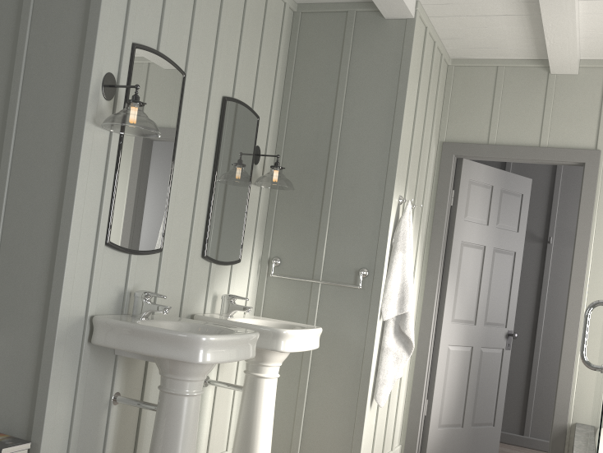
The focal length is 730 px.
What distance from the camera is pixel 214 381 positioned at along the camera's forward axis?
382 cm

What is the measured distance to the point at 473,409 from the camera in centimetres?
525

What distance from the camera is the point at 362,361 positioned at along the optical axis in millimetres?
4083

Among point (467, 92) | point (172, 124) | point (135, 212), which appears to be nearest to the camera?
point (135, 212)

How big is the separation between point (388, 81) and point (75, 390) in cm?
244

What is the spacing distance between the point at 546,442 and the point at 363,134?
126 inches

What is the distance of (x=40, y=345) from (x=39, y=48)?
1174mm

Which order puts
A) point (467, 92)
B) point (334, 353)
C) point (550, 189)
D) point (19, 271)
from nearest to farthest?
point (19, 271) < point (334, 353) < point (467, 92) < point (550, 189)

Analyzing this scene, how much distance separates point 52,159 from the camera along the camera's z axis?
2.80 metres

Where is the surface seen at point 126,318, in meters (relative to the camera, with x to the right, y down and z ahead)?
(-0.73, 0.38, 2.99)

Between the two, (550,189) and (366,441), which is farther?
(550,189)

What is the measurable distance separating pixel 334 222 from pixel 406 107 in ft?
2.52

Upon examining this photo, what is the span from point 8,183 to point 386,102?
7.17ft

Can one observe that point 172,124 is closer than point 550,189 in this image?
Yes

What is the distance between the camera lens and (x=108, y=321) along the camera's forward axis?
9.24 ft

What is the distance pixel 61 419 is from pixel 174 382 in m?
0.46

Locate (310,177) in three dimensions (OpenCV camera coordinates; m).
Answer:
(0.05, -0.29, 4.31)

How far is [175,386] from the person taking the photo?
9.50 ft

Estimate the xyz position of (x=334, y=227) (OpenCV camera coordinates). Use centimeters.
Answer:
(19, 1, 423)

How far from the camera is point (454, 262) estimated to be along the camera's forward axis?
5.05 metres

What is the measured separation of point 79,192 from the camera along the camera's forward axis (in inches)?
108

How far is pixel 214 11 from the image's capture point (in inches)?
141

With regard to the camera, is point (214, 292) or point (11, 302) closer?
point (11, 302)
